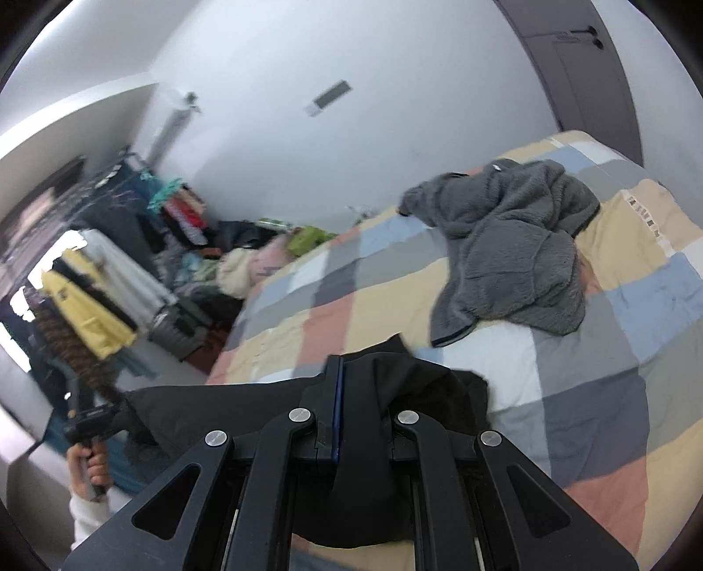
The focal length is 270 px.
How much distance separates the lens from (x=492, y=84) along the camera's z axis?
1162 mm

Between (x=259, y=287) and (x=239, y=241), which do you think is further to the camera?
(x=239, y=241)

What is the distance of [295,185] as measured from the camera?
1.926m

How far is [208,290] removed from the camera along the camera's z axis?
199.1cm

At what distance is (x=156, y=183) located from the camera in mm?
1769

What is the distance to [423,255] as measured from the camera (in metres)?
0.732

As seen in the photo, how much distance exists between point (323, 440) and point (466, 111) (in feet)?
6.383

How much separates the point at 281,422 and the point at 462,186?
0.697 m

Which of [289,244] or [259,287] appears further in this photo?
[289,244]

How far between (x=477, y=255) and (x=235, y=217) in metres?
2.166

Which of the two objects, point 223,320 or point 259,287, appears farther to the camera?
point 223,320

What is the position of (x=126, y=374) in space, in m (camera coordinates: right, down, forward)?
(-1.717, 0.622, 1.486)

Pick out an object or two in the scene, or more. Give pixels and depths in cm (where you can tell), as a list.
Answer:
- grey fleece garment (514, 255): 41.5 cm
- loaded clothes rack (96, 281)

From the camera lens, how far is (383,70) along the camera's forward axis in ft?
4.115

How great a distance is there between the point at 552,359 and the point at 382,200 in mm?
1796

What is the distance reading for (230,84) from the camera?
135.8cm

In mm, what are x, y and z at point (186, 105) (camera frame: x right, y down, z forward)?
(-1245, -1442, 1416)

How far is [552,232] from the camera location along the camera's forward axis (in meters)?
0.402
